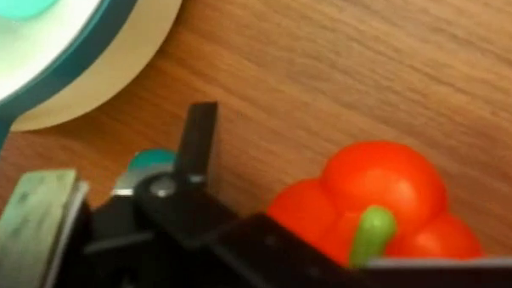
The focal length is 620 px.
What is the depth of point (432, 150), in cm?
19.7
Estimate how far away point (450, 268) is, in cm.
9.7
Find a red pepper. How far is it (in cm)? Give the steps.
Position in the image: (377, 178)
Opposite edges: (268, 208), (446, 198)
Size in pixels = sqrt((446 - 268)**2 + (208 - 198)**2) = 178 px
Real size ~ 4.7 cm
Distance = focal length * real size / size in pixels = 620 * 4.7 / 178 = 16.4 cm
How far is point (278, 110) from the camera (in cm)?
20.9
